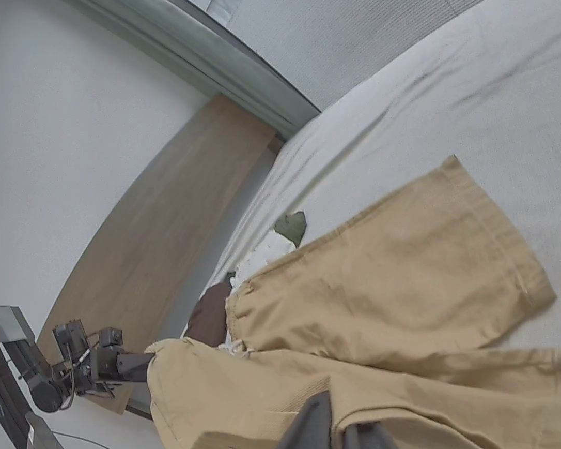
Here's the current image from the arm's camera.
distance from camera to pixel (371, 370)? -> 20.2 cm.
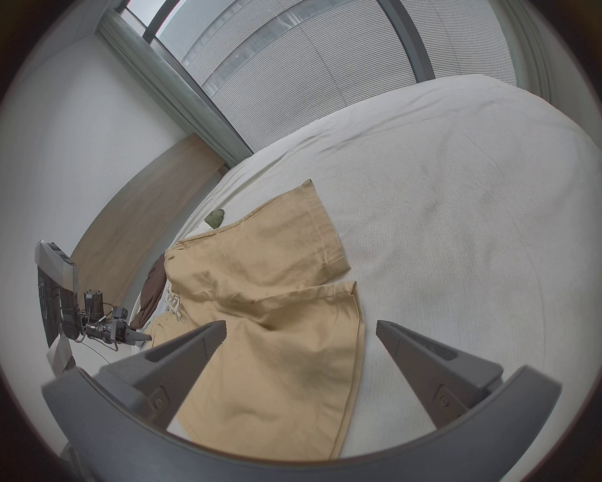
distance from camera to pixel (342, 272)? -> 16.6 cm.
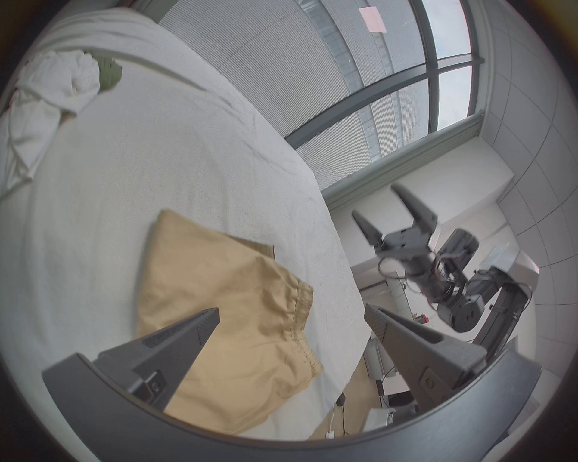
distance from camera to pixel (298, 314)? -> 23.4 cm.
